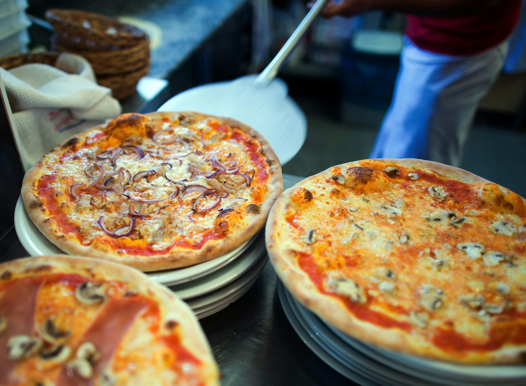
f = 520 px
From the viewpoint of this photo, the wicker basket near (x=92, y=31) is 97.3 centimetres away.
